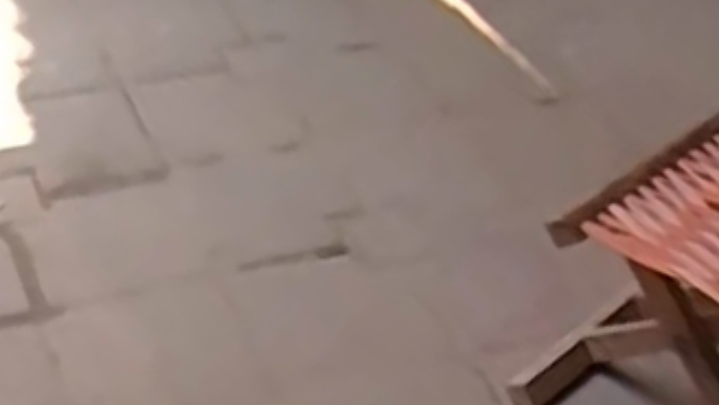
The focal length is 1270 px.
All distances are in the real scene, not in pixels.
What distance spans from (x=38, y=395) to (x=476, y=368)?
1.485ft

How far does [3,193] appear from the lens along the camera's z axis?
1.516 meters

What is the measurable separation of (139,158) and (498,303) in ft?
1.583

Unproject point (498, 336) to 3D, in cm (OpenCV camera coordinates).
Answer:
(15.7, 15.0, 141.8)

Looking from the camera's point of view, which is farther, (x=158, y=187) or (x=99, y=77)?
(x=99, y=77)

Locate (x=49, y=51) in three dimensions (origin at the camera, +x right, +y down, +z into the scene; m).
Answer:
(-0.435, -0.212, 1.786)

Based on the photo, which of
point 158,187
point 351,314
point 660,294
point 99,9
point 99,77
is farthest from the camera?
point 99,9

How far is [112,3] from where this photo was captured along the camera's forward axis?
6.335 ft

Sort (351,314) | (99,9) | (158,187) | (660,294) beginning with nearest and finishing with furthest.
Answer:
(660,294) < (351,314) < (158,187) < (99,9)

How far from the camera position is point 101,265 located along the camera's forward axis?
140.9cm

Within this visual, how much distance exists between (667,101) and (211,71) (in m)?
0.668

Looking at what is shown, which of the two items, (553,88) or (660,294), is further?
(553,88)

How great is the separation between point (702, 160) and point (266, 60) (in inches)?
30.20

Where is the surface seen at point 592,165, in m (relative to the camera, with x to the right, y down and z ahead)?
(0.311, -0.050, 1.686)

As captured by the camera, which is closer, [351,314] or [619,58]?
[351,314]

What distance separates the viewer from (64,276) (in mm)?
1392

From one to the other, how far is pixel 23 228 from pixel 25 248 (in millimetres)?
43

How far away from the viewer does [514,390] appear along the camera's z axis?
129.9 cm

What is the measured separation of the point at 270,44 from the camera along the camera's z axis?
6.242ft

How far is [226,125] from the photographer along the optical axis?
1.688 m

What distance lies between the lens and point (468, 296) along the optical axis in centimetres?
145.8

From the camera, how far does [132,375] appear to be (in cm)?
128.7

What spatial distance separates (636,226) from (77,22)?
3.249 feet
